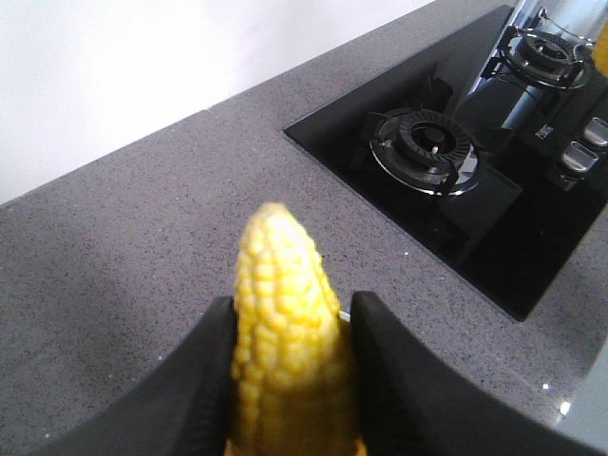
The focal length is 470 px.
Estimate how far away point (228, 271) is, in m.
0.543
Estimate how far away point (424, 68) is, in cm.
86.8
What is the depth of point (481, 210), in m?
0.664
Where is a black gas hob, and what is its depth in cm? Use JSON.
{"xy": [480, 157], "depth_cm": 71.5}
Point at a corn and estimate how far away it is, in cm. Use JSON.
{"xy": [294, 403], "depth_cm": 9.1}
